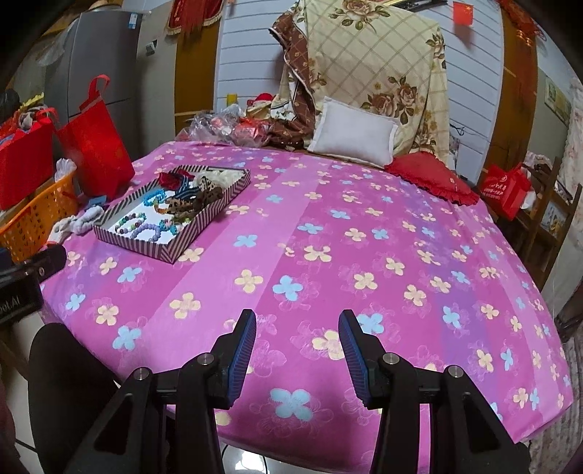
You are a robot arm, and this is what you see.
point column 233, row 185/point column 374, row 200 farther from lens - Point column 374, row 200.
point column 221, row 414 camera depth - 16.4cm.
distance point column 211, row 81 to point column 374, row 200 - 131.2cm.
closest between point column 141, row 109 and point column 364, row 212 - Point column 364, row 212.
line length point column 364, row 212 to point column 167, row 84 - 165.1cm.
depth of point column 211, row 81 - 102.9cm.
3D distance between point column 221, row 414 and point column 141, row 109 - 197.5cm.
